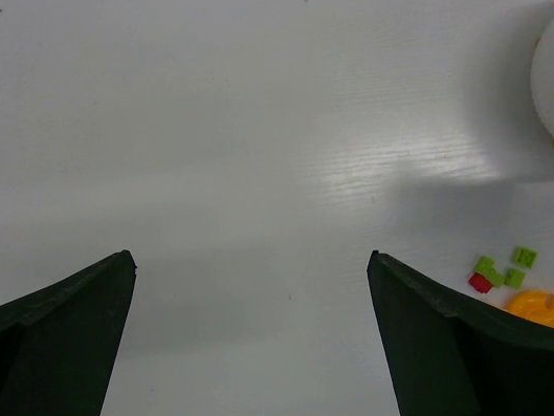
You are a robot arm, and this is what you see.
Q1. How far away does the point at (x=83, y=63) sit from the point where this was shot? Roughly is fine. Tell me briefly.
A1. Seen from the camera, the point at (x=83, y=63) lies at a depth of 35 cm.

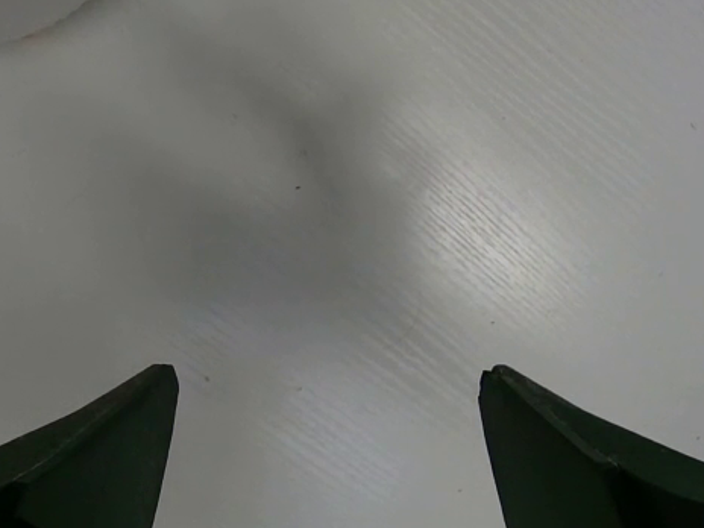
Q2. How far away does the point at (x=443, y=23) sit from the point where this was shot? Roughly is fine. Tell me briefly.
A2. Seen from the camera, the point at (x=443, y=23) lies at a depth of 23 cm.

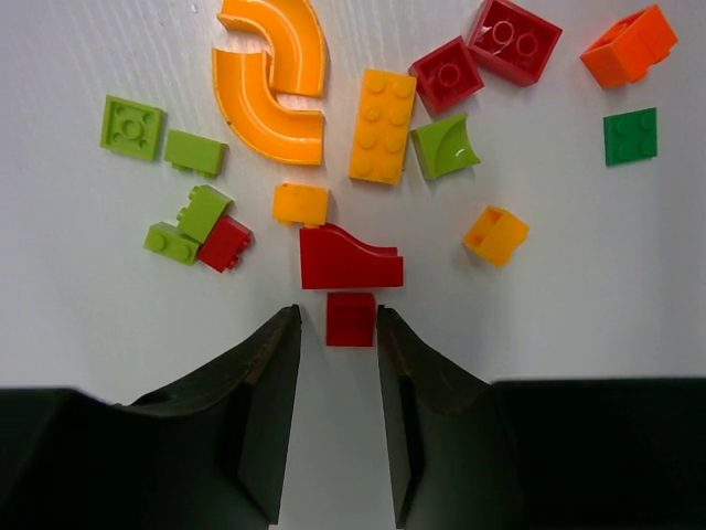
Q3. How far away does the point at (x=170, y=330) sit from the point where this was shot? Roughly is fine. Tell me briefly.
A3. Seen from the camera, the point at (x=170, y=330) lies at a depth of 15 cm.

